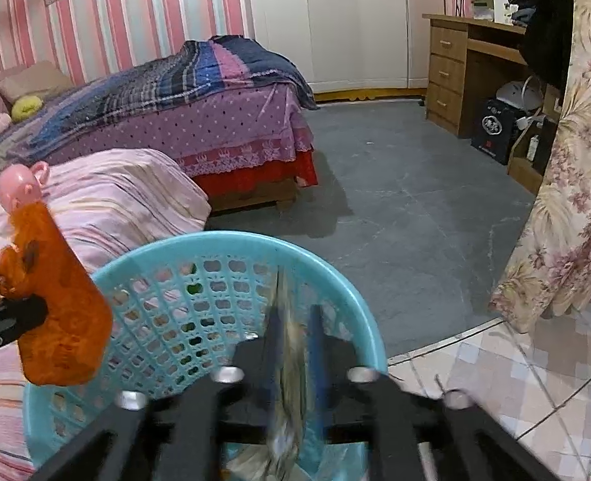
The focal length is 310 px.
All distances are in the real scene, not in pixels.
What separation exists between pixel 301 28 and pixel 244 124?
1516 millimetres

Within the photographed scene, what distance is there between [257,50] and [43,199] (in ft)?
3.978

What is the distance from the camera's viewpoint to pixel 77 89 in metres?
1.665

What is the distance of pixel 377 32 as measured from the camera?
6.376 ft

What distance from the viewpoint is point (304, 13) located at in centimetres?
179.6

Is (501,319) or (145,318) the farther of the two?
(501,319)

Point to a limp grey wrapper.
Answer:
(288, 407)

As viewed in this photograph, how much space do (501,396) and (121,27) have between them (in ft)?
10.972

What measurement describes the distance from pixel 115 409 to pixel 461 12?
2.539 metres

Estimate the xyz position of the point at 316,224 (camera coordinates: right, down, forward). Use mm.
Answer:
(74, -55, 1092)

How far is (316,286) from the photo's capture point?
22.8cm

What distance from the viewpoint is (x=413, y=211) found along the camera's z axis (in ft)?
3.625

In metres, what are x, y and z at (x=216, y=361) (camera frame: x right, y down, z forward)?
(-0.089, 0.138, 0.331)

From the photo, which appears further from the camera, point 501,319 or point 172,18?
point 172,18

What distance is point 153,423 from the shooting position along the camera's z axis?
2.49 inches

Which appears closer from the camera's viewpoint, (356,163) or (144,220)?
(144,220)

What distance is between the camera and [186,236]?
0.260 meters

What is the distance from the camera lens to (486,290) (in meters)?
0.789
